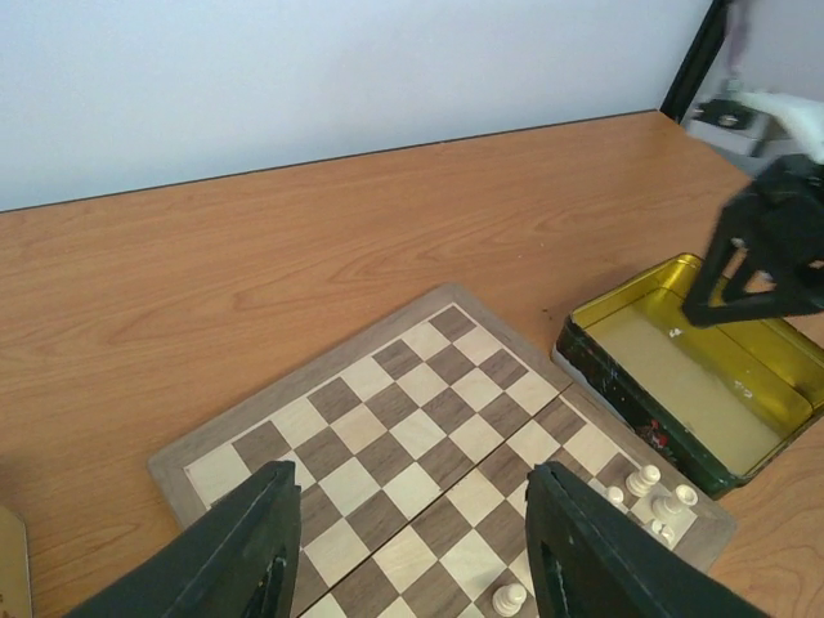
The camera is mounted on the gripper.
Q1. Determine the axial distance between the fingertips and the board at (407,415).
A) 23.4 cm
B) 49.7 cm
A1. A

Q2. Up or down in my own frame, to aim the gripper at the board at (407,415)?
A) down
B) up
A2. A

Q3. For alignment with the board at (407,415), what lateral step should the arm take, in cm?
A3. Left by 0.4 cm

